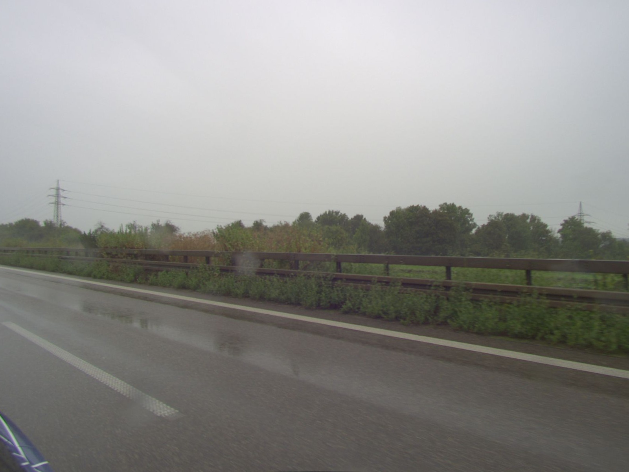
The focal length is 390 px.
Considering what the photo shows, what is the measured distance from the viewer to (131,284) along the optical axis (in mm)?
14137

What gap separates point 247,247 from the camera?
11.3 m

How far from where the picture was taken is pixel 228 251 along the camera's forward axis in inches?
446

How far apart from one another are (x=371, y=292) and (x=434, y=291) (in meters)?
1.32

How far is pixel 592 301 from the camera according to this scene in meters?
5.50

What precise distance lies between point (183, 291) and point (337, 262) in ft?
17.7

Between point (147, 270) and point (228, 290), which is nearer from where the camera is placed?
point (228, 290)

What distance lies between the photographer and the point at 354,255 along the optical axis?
9558 millimetres

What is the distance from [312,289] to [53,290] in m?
8.80

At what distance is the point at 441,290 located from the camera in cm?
693

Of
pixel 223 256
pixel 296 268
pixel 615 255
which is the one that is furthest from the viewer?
pixel 223 256

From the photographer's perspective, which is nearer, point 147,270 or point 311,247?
point 311,247

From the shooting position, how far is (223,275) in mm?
11175

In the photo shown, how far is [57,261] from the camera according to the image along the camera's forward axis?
20.3 metres

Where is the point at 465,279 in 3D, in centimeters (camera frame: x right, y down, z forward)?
(282, 78, 731)

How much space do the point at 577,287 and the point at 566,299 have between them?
0.77 ft

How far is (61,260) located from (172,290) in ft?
39.1

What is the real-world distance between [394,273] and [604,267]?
3566 mm

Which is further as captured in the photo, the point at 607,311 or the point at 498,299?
the point at 498,299

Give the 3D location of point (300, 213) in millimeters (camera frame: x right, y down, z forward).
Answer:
(-368, -581, 10298)

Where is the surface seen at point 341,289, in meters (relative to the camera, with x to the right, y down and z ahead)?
(0.61, 1.15, 8.70)

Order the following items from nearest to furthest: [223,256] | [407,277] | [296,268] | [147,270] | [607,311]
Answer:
[607,311], [407,277], [296,268], [223,256], [147,270]

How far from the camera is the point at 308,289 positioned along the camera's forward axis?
887 cm
